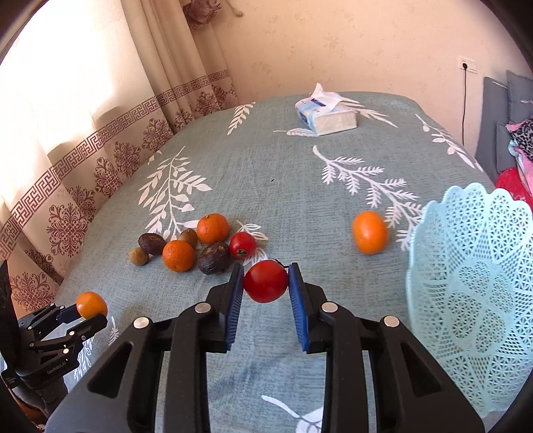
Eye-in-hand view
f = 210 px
Can you estimate how wide the red tomato at (266, 281) actually is, in millimeters?
27

quick check: the tissue box at (325, 115) or the single orange at (370, 232) closer to cam?
single orange

In the actual world, the tissue box at (325, 115) is how far from the single orange at (370, 232), in millimeters?
268

